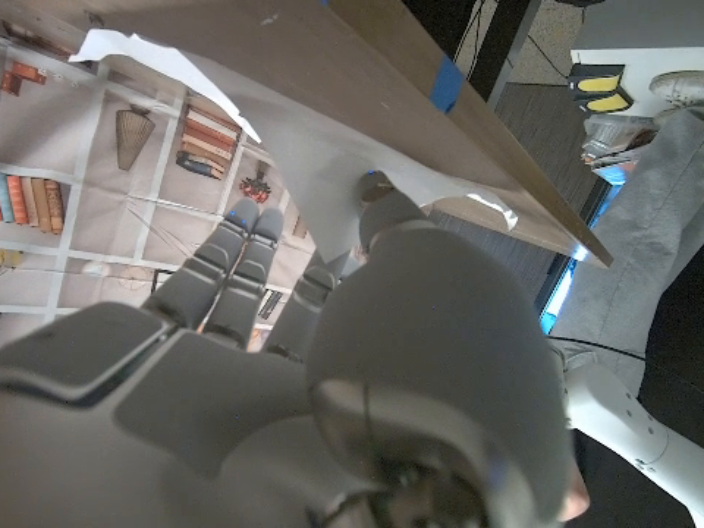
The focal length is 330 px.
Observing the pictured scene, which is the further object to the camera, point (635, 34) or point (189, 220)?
point (635, 34)

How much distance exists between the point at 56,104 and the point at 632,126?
1976 millimetres

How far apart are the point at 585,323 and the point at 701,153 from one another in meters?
0.576

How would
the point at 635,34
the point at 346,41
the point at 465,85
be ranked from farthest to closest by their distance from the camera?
the point at 635,34 > the point at 465,85 > the point at 346,41

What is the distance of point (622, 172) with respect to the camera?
1728 millimetres

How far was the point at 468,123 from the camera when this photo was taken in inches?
8.43

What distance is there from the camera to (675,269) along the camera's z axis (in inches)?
47.35

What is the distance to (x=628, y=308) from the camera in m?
1.218

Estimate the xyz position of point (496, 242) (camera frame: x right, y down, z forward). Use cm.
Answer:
(90.7, -12.1, 221.3)

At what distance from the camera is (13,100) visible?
1.792ft

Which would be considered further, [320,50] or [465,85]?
[465,85]

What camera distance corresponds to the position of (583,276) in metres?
1.314

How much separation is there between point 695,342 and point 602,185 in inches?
39.88

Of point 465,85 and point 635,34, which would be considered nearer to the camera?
point 465,85

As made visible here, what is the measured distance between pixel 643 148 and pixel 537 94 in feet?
2.425

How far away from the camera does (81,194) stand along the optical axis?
66.0cm

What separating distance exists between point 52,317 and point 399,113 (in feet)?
3.000

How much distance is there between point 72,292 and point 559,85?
246.2 cm

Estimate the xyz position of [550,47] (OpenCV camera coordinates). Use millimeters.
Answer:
(832, -848, 1526)

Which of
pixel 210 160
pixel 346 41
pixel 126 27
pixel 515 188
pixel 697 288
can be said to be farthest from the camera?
pixel 697 288

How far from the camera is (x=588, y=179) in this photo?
2.076 metres

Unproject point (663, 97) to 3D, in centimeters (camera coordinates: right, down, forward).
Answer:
(99.7, -49.5, 119.9)

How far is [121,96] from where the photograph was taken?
2.128ft
